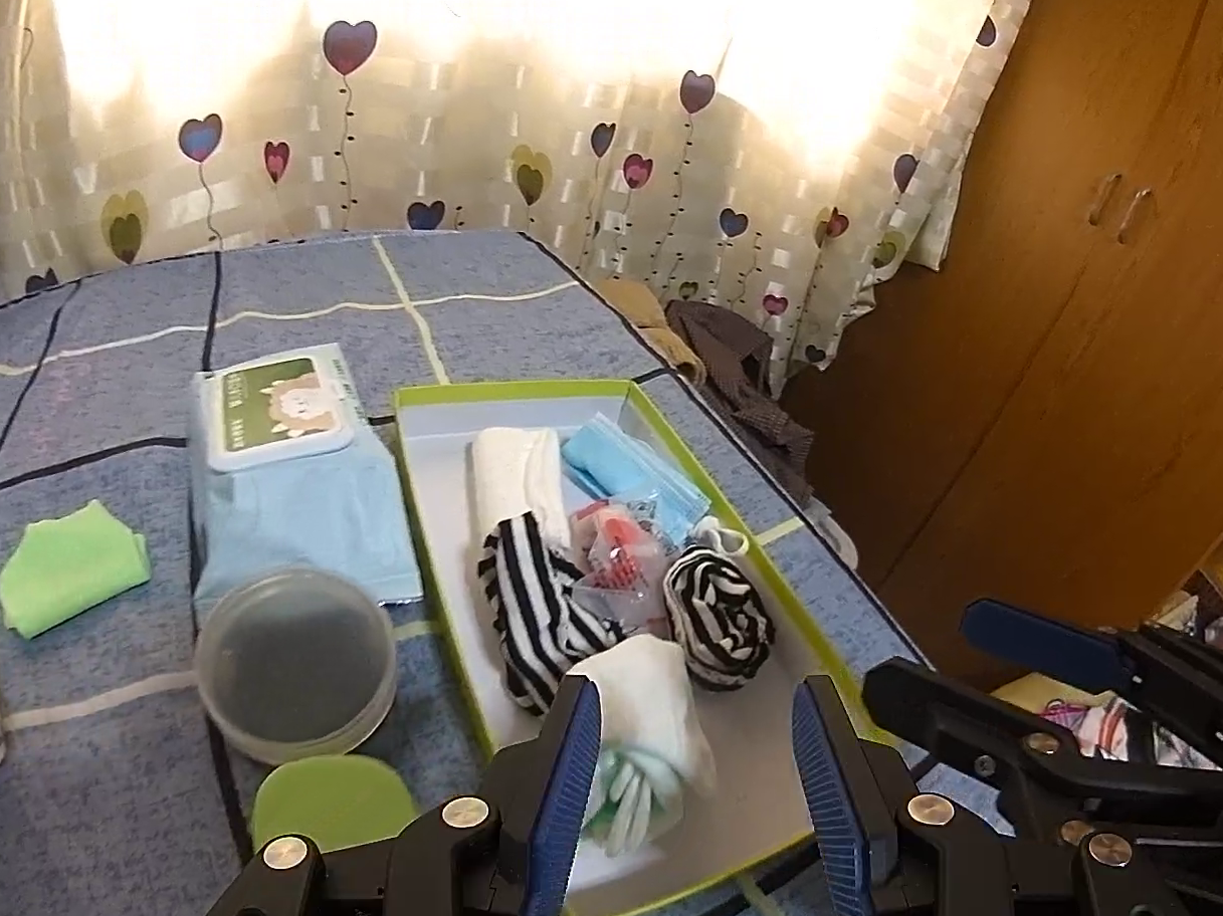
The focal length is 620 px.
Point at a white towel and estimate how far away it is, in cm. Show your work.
Position in the image: (517, 475)
Endpoints: (473, 499), (562, 492)
Span in pixels = √((562 - 473)² + (499 - 492)²) = 89 px
Actual span ≈ 4.4 cm
Depth = focal length × actual span / span in pixels = 620 × 4.4 / 89 = 30.7 cm
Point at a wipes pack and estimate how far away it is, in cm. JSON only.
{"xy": [281, 416], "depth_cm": 21.0}
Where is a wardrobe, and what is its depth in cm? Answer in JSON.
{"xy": [1146, 263], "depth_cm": 63.1}
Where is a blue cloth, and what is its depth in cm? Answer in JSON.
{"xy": [313, 525], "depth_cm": 20.1}
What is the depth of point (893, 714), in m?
0.140
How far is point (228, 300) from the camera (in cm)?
36.7
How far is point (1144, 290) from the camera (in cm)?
64.7
